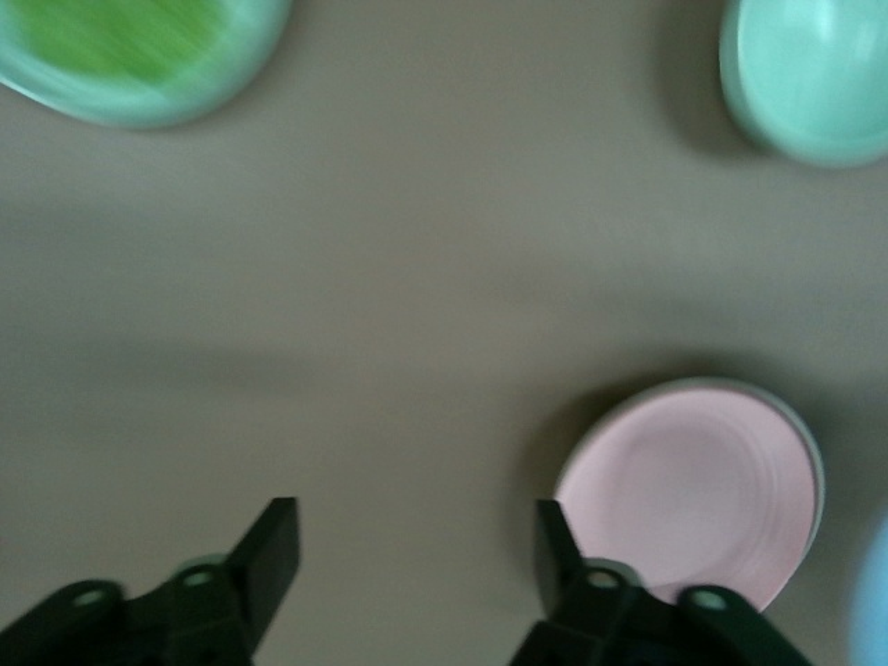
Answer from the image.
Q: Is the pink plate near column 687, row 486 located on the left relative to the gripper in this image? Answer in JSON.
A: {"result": false}
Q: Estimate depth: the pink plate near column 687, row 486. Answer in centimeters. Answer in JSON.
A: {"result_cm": 37.5}
